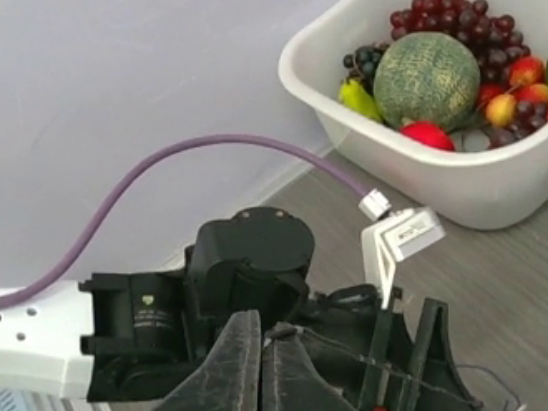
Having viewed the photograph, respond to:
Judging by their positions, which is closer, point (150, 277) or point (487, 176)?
point (150, 277)

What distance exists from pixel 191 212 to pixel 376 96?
0.289 metres

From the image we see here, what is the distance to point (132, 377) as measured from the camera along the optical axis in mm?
393

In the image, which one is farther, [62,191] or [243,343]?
[62,191]

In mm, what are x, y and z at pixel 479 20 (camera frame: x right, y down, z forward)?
(240, -216, 776)

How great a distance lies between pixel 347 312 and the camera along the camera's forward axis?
1.441 feet

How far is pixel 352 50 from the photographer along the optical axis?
839 millimetres

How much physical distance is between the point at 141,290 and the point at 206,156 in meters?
0.440

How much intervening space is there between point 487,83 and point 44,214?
53.9cm

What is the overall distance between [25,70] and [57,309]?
357 millimetres

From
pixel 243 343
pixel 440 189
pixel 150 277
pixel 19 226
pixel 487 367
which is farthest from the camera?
pixel 19 226

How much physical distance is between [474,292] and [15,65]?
20.35 inches

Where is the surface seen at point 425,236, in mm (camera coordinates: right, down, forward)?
(101, 21, 435)

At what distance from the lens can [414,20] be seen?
31.90 inches

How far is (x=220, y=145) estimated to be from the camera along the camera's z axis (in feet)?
2.774

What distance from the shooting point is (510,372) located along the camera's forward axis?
59.0cm

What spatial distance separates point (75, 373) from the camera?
385 millimetres

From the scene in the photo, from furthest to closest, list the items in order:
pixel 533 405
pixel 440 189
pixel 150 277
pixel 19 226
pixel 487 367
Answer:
pixel 19 226 → pixel 440 189 → pixel 487 367 → pixel 533 405 → pixel 150 277

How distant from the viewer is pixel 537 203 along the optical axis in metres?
0.668

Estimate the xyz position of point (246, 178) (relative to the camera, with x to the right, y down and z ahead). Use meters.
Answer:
(-0.038, -0.036, 0.897)

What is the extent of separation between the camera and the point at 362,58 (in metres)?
0.820

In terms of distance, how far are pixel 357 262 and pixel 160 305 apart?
355mm

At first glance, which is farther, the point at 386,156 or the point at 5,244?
the point at 5,244
